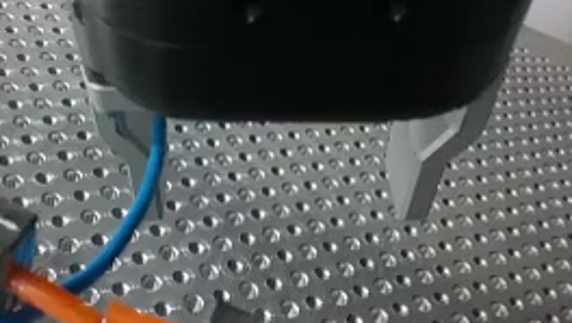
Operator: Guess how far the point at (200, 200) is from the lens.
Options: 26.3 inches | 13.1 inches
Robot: 13.1 inches
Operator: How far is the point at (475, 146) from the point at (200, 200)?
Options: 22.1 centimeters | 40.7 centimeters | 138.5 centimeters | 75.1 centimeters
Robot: 22.1 centimeters
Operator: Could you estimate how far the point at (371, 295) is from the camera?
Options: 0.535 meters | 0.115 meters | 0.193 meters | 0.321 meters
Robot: 0.321 meters
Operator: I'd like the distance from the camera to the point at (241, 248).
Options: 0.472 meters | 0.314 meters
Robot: 0.314 meters
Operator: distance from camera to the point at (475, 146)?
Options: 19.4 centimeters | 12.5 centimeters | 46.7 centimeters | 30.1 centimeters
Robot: 46.7 centimeters
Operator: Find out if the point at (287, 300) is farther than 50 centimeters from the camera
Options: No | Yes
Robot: No
